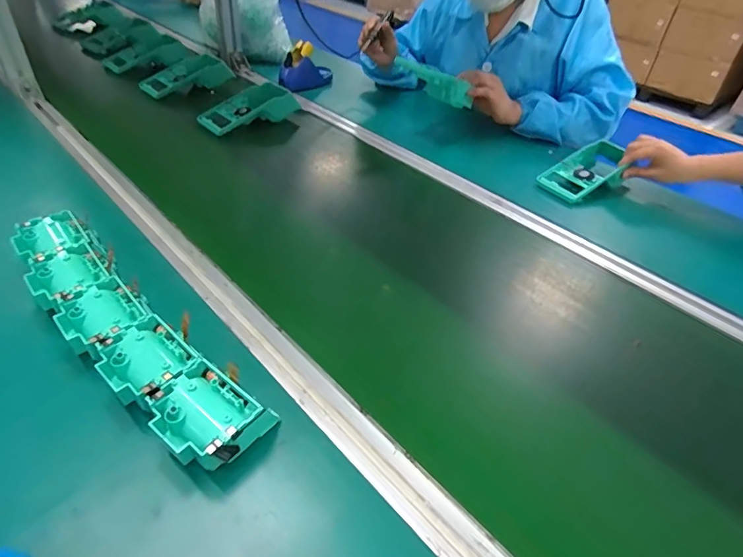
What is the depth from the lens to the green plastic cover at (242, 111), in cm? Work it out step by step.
Edge pixels: (197, 120), (295, 97)
Physical span across the line of sight ≈ 19.3 cm
Span in pixels = √((295 - 197)² + (120 - 97)²) = 101 px
Focal length ≈ 460 px
Depth = focal length × physical span / span in pixels = 460 × 19.3 / 101 = 87.9 cm
